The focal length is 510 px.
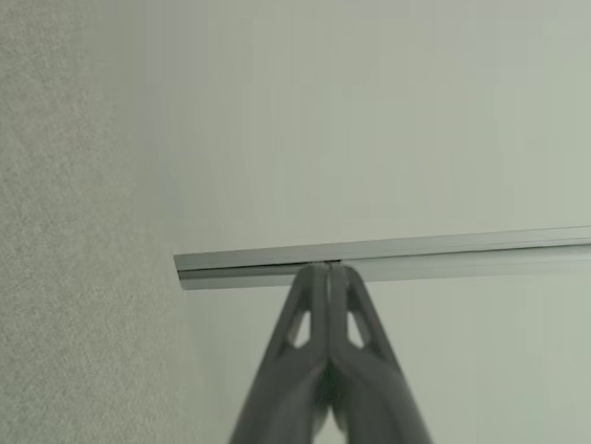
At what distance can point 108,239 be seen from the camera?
32.3cm

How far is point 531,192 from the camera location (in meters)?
0.668

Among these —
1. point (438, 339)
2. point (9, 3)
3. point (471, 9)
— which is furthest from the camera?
point (438, 339)

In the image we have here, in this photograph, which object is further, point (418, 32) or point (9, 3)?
point (418, 32)

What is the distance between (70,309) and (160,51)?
471 millimetres

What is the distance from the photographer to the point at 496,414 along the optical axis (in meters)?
0.782

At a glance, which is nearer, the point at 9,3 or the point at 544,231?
the point at 9,3

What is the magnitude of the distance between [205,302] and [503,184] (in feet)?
1.501

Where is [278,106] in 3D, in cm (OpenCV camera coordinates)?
(-1.9, -14.8, 67.0)

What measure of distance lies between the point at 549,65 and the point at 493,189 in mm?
167

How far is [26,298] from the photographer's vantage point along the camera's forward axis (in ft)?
0.799

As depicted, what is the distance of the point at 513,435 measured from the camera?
783 millimetres

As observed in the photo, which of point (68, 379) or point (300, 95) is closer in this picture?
point (68, 379)

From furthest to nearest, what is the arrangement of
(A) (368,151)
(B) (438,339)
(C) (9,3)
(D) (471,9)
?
1. (B) (438,339)
2. (A) (368,151)
3. (D) (471,9)
4. (C) (9,3)

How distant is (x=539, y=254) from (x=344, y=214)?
269mm

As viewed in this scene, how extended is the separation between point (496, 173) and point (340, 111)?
0.730 ft

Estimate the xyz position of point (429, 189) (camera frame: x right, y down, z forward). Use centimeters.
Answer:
(18.3, -4.4, 68.3)

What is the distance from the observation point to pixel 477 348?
29.59 inches

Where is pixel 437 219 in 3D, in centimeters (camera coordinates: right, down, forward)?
(19.9, -0.3, 69.6)

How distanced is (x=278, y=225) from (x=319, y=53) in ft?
0.774

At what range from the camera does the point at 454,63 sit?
62.5 cm

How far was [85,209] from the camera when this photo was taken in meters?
0.300

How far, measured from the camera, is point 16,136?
9.82 inches
